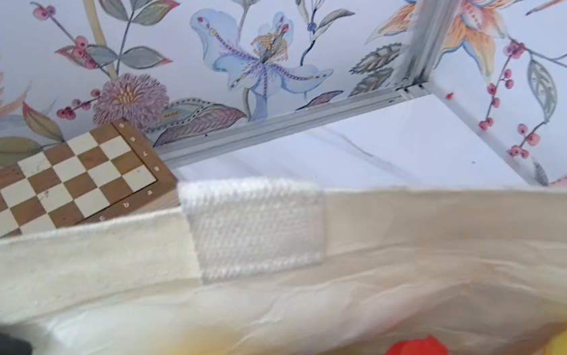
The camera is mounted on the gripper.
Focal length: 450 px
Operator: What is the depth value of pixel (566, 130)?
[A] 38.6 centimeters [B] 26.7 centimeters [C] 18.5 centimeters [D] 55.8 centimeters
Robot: [D]
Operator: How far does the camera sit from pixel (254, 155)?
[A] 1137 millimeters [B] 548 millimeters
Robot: [B]
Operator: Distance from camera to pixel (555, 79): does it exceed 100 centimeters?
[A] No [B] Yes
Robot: [A]
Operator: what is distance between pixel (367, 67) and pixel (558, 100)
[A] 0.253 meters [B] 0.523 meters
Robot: [A]
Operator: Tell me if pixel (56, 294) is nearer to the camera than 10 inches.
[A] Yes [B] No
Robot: [A]
